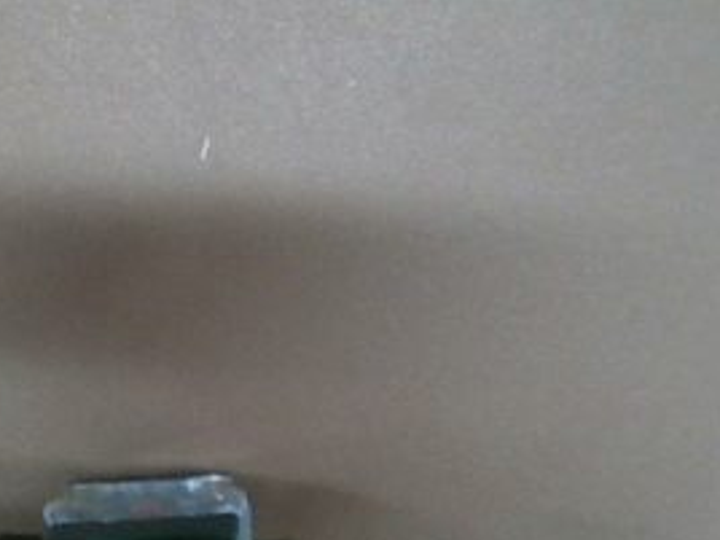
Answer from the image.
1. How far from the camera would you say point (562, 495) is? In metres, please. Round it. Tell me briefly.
0.22m from the camera.
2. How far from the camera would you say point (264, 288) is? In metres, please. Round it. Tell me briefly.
0.21m from the camera.
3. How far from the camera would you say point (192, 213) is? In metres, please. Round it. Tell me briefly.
0.20m from the camera.
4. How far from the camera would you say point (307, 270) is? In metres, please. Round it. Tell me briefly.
0.21m from the camera.
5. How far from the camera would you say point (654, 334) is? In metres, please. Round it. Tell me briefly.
0.22m from the camera.
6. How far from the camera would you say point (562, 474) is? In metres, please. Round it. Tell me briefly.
0.22m from the camera.
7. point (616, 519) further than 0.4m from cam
Nope
